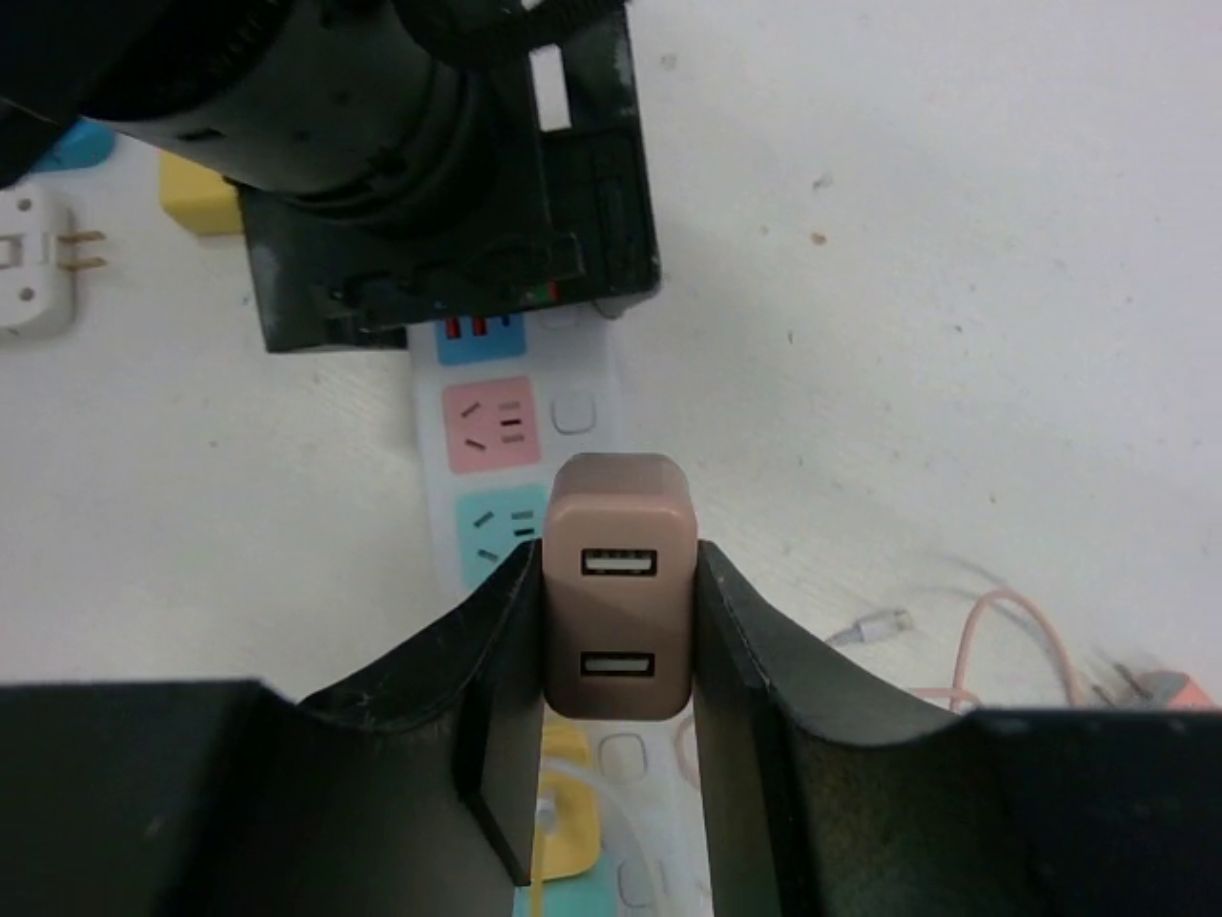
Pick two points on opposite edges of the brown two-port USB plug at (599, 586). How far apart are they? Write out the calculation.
Actual span ≈ 2.5 cm
Opposite edges: (545, 586), (694, 586)
Span in pixels = 694 − 545 = 149 px
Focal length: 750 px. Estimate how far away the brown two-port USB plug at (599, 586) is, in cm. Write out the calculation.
Distance from the camera = focal length × actual span / span in pixels = 750 × 2.5 / 149 = 12.6 cm
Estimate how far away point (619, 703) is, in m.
0.124
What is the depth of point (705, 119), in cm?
33.7
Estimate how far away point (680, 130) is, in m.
0.336
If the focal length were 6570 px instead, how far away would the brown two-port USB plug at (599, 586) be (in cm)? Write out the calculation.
Distance from the camera = focal length × actual span / span in pixels = 6570 × 2.5 / 149 = 110.2 cm
